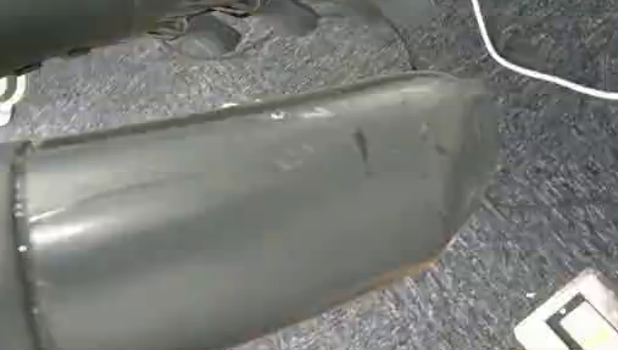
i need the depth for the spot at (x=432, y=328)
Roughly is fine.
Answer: Measured from the camera, the spot at (x=432, y=328) is 0.63m away.
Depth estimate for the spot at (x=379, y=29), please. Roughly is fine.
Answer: The camera's distance to the spot at (x=379, y=29) comes out to 0.76m.
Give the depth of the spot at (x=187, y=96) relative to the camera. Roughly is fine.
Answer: The spot at (x=187, y=96) lies at roughly 0.86m from the camera.
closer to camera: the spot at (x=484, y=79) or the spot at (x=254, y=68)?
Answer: Between the spot at (x=484, y=79) and the spot at (x=254, y=68), the one more in the foreground is the spot at (x=484, y=79).
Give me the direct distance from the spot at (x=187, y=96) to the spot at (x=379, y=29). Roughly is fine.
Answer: distance from the spot at (x=187, y=96) to the spot at (x=379, y=29) is roughly 0.33m
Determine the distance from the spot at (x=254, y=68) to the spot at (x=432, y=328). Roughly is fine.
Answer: Going straight from the spot at (x=254, y=68) to the spot at (x=432, y=328) covers 0.46m.
